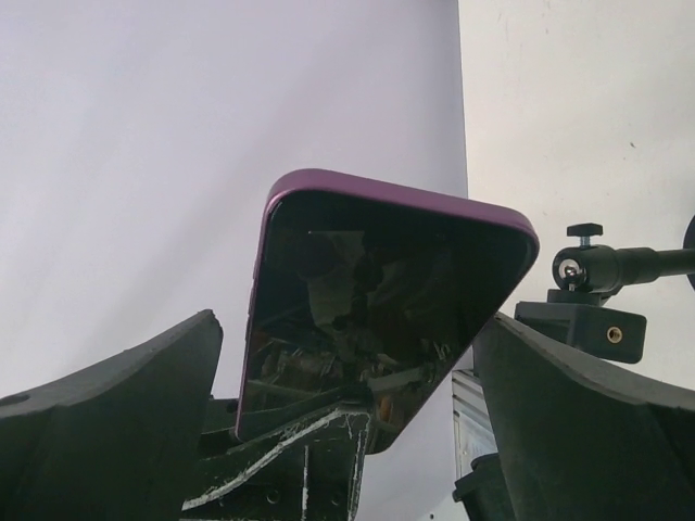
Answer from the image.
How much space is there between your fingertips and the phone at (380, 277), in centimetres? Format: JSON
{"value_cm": 3.7}

